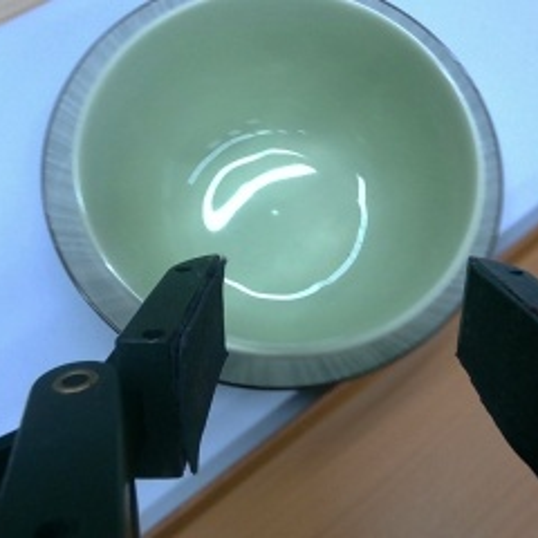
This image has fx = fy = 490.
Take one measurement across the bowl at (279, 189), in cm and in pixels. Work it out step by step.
Physical size ≈ 17.8 cm
Edges: (43, 193), (501, 193)
Size in the image = 501 - 43 = 458 px
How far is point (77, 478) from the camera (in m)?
0.051
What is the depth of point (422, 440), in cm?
19.2
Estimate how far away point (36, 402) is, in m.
0.062
